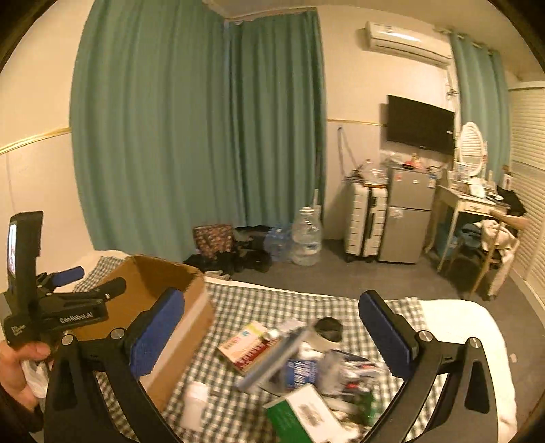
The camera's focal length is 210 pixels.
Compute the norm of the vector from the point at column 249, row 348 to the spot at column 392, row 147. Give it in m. 1.836m.
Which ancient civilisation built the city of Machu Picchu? The Inca civilisation built Machu Picchu.
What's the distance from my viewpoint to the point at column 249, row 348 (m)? 0.343m.
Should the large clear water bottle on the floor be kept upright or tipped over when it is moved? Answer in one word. Upright.
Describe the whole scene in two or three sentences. In the foreground, a checked cloth holds an open cardboard box and a jumble of packaged items, with dark gripper parts at the edges and a person's hand at the left. Behind it, long green curtains hang beside a pale wall with an air conditioner and a dark screen. A small grey fridge, a suitcase and a dressing table with a mirror stand on the grey floor.
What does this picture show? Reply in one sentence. A room is seen past dark gripper fingers, with an open cardboard box and an assortment of packages on a checked cloth in the foreground.
